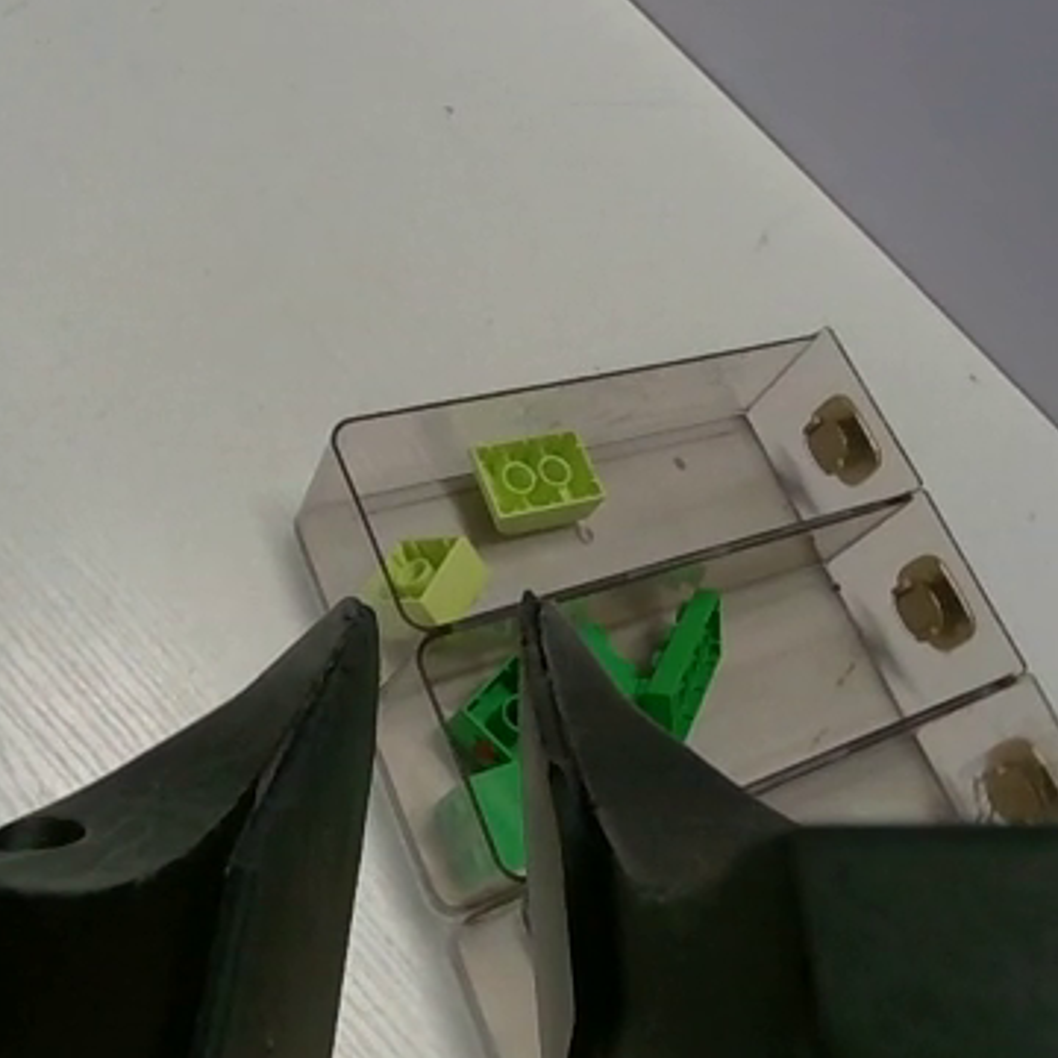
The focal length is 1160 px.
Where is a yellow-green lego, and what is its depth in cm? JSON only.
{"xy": [542, 483], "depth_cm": 44.2}
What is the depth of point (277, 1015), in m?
0.088
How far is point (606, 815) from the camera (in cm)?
7.9
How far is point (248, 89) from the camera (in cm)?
51.5
